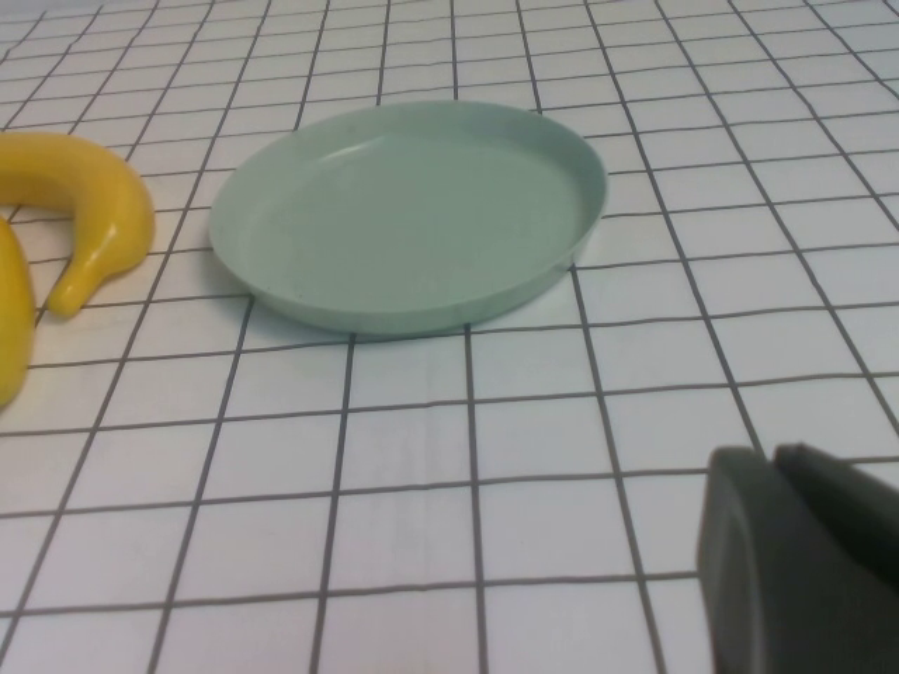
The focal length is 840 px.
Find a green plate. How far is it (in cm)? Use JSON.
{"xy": [408, 211], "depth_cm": 41.7}
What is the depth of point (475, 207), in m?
0.415
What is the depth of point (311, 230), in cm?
41.0
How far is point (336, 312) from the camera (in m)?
0.334
